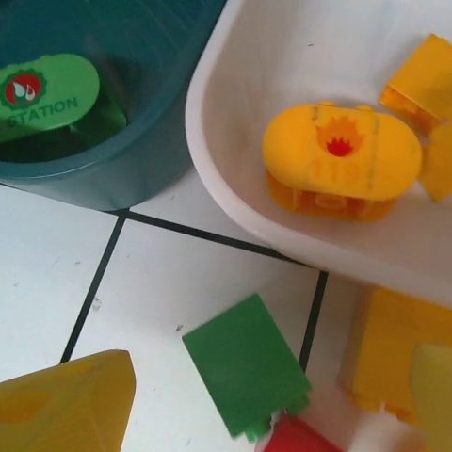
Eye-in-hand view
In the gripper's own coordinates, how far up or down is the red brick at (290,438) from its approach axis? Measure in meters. The up/down offset of the red brick at (290,438) from the tool axis, in the gripper frame, is 0.043 meters down.
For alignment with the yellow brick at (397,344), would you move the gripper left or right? Right, as far as I can tell.
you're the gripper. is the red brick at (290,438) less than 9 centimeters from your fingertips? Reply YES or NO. YES
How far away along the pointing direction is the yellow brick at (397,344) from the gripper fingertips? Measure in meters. Still 0.030 meters.
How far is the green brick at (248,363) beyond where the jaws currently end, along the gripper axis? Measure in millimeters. The green brick at (248,363) is 27 millimeters ahead.
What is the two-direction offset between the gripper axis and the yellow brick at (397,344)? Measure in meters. You'd move 0.045 meters right and 0.020 meters down.
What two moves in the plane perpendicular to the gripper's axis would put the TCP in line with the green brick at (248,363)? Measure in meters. It's 0.007 meters left and 0.026 meters down in the gripper's frame.
